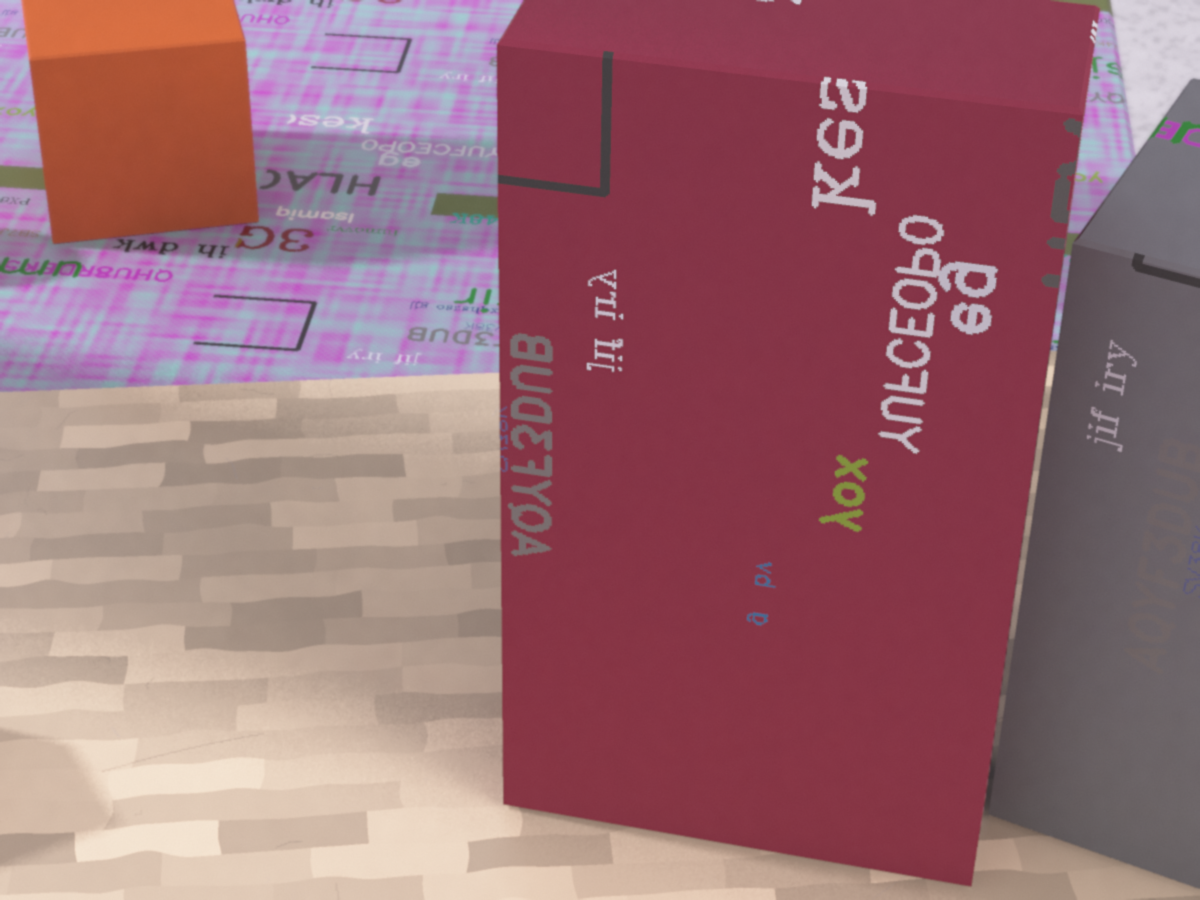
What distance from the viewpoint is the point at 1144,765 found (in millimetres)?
458

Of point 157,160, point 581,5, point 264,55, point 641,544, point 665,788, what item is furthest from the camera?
point 264,55

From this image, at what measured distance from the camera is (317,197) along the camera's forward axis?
2.230ft

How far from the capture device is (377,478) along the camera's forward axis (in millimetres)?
571

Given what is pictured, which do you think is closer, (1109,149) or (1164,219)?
(1164,219)

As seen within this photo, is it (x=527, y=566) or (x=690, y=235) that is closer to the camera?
(x=690, y=235)

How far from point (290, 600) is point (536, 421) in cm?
12.5

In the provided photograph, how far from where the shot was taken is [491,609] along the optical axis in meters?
0.53

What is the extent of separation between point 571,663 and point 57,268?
249 millimetres

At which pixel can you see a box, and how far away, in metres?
[774, 406], 0.416 metres

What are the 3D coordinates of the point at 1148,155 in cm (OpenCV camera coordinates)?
(9.5, -5.1, 43.2)

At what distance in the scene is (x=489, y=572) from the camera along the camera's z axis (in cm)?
54.4

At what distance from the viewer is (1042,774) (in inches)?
18.55

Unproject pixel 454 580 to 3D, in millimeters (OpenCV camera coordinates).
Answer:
(-32, 28, 541)

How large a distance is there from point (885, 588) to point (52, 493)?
21.9cm

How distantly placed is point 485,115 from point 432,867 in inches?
12.03

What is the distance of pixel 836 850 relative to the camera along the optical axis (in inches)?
18.50

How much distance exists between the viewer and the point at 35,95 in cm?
63.1
